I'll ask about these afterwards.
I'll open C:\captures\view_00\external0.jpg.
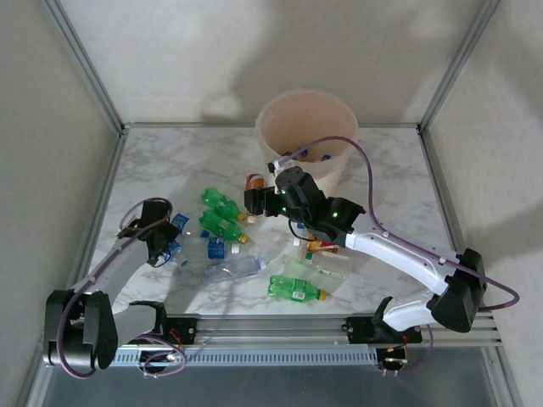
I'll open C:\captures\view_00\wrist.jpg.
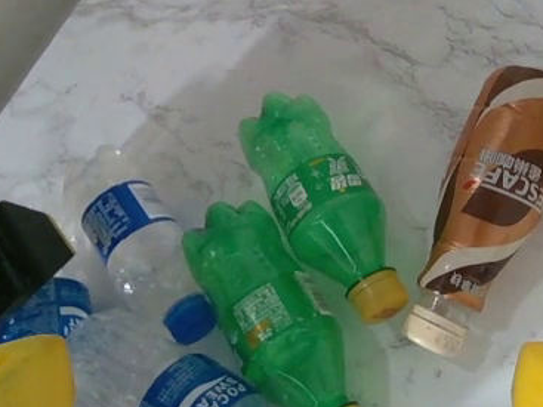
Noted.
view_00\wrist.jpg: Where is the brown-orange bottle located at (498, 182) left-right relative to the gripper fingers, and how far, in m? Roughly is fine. 0.11m right
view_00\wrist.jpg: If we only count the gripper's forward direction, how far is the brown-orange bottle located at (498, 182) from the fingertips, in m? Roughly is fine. 0.20m
